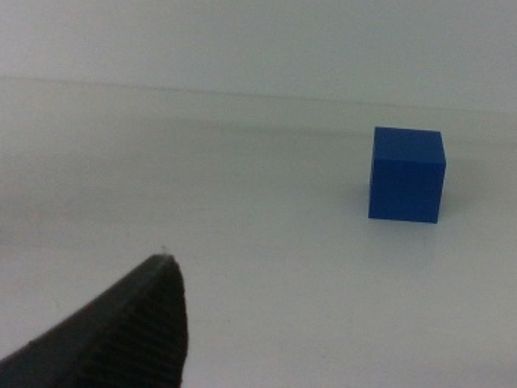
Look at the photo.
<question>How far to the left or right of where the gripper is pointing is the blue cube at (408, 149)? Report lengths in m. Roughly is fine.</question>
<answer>0.04 m right</answer>
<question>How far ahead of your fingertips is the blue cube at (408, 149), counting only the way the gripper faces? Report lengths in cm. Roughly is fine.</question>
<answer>32 cm</answer>
